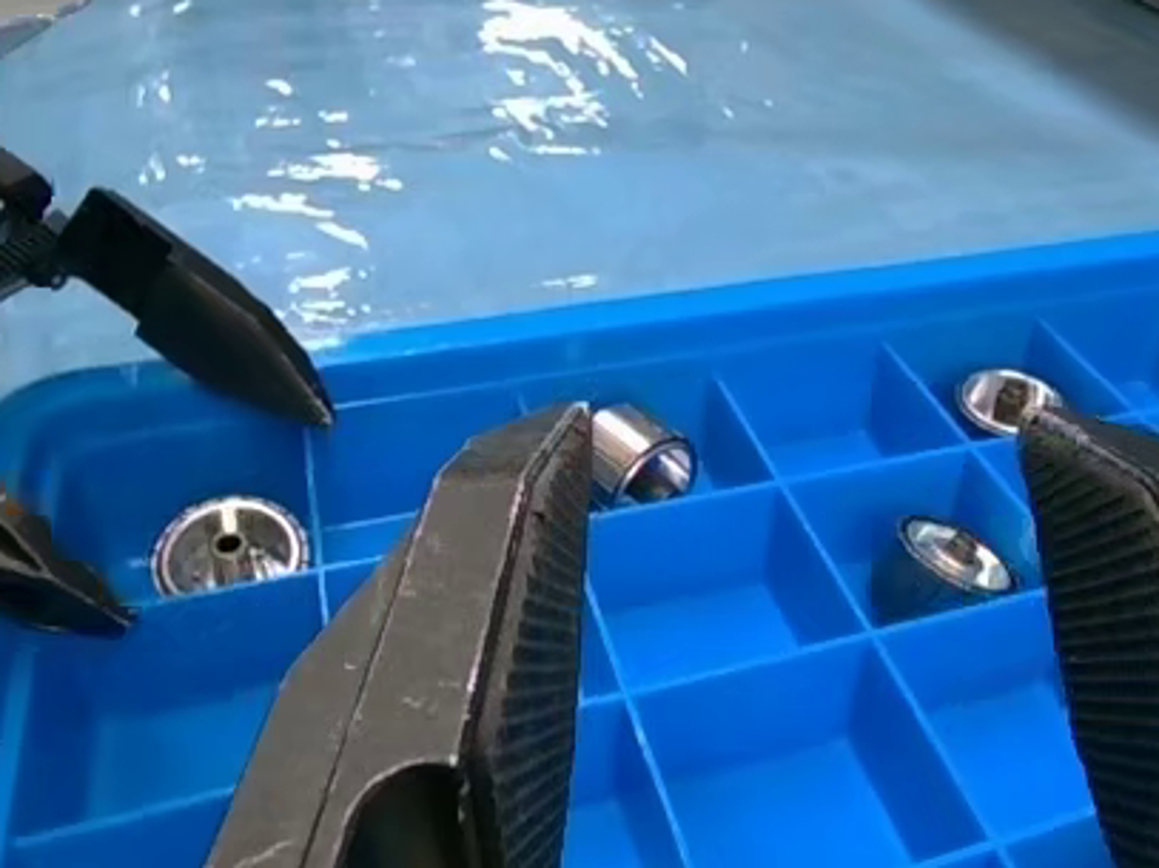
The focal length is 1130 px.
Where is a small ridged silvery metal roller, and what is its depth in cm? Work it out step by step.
Pixel: (938, 567)
Endpoints: (873, 577), (990, 548)
Apparent size = √((990 - 873)² + (577 - 548)²) = 121 px
Actual size ≈ 2.7 cm
Distance = focal length × actual size / apparent size = 1130 × 2.7 / 121 = 25.2 cm
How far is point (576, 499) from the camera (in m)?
0.092
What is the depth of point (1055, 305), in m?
0.316
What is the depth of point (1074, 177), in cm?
49.6
